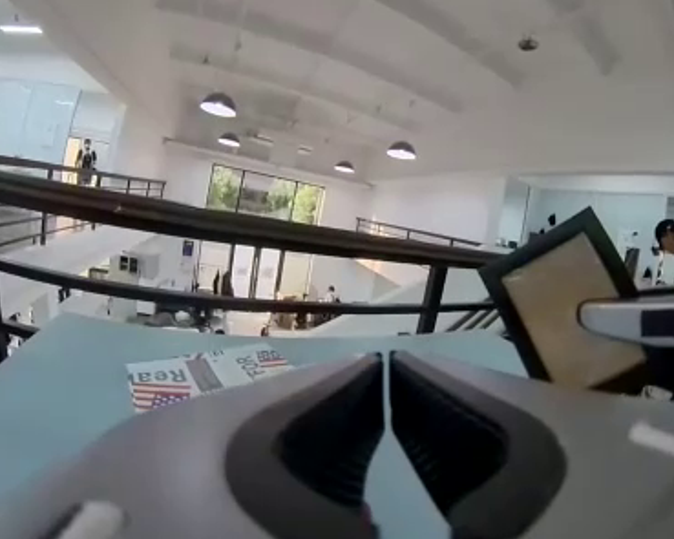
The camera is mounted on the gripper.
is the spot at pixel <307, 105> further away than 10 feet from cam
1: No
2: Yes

2: Yes

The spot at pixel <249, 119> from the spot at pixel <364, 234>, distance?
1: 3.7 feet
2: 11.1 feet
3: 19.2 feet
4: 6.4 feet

3: 19.2 feet

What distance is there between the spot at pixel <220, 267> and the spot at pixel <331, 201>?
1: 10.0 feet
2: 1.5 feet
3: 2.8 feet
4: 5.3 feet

1: 10.0 feet

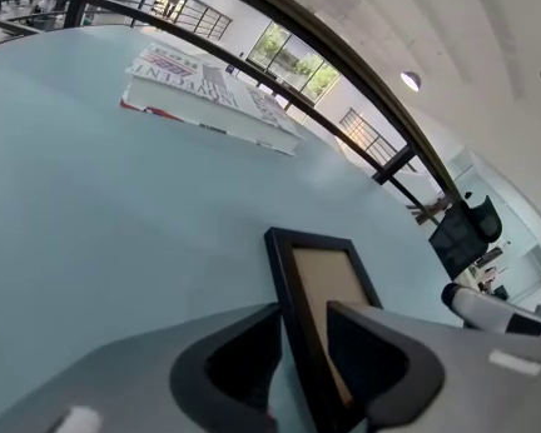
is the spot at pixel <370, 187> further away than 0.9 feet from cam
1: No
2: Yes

2: Yes

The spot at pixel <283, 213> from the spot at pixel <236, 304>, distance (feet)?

0.3 feet

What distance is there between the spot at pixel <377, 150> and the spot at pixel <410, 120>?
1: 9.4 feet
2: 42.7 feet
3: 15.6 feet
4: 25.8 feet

3: 15.6 feet

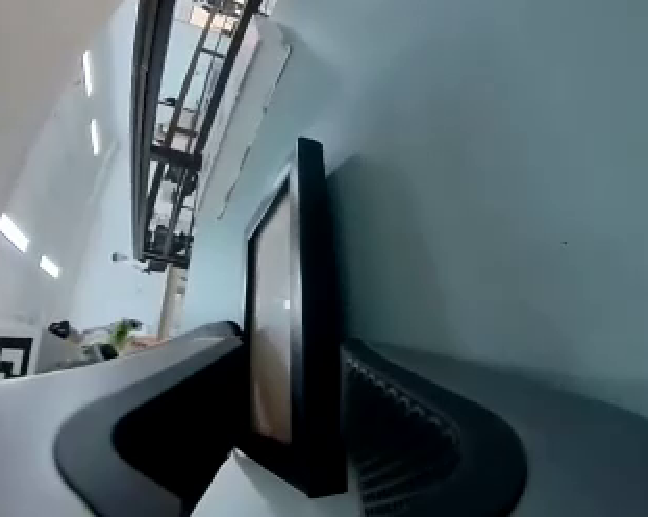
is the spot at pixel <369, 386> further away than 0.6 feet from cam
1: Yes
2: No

2: No

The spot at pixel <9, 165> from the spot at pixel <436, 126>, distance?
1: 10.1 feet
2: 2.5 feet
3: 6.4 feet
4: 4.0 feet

1: 10.1 feet

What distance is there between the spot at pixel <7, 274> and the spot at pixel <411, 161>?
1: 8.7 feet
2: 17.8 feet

2: 17.8 feet

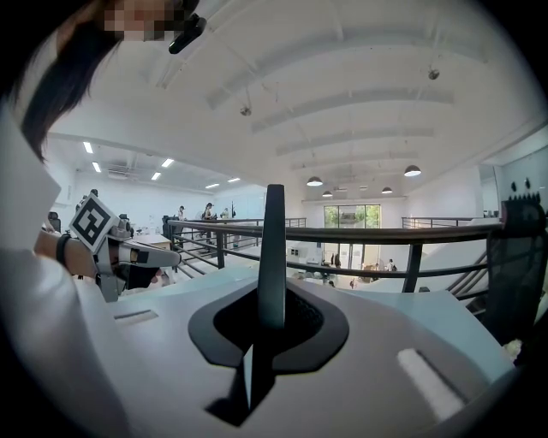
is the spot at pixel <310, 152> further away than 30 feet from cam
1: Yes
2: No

2: No

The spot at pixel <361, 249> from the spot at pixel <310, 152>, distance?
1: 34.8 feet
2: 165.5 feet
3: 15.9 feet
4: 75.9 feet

3: 15.9 feet

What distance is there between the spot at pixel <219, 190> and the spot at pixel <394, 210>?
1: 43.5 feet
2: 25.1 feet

2: 25.1 feet

